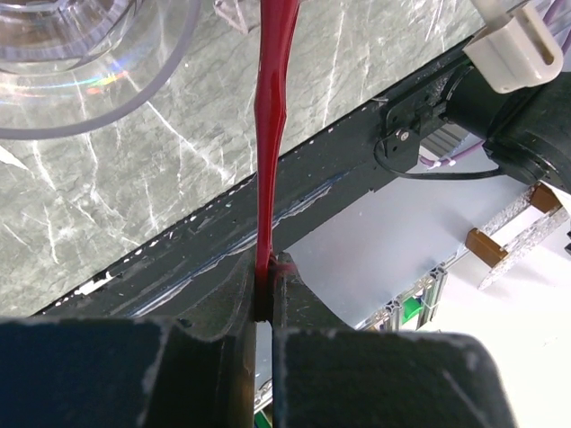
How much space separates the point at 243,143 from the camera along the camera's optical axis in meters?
0.274

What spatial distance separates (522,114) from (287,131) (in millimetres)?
194

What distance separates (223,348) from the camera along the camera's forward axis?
0.143ft

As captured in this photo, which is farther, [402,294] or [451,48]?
[402,294]

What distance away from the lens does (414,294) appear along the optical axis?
30.34 inches

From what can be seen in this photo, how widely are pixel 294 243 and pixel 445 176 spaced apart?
0.167 meters

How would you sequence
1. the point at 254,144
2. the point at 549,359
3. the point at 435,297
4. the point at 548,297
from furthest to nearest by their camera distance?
the point at 549,359 > the point at 548,297 > the point at 435,297 > the point at 254,144

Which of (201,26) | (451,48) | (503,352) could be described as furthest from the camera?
(503,352)

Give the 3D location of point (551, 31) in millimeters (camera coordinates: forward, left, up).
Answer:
(391, -297, 203)

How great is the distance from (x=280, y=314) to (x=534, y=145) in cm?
28.2

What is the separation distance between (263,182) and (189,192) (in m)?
0.180

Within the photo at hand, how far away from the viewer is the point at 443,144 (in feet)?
1.393

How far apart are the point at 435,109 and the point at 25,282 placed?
1.273 feet

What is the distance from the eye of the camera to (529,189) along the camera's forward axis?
71.1 centimetres

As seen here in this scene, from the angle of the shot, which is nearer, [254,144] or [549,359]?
[254,144]

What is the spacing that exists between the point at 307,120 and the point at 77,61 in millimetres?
177

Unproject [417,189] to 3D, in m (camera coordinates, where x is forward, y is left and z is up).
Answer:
(0.466, -0.175, 0.033)

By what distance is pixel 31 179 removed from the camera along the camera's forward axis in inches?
8.21

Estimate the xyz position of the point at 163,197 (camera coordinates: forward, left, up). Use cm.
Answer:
(26.6, 9.3, 1.3)

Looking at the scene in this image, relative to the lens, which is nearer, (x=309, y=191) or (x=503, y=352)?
(x=309, y=191)

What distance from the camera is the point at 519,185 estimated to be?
67.8 centimetres

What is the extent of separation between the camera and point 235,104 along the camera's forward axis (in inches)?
9.79

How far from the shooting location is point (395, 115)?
33.5cm
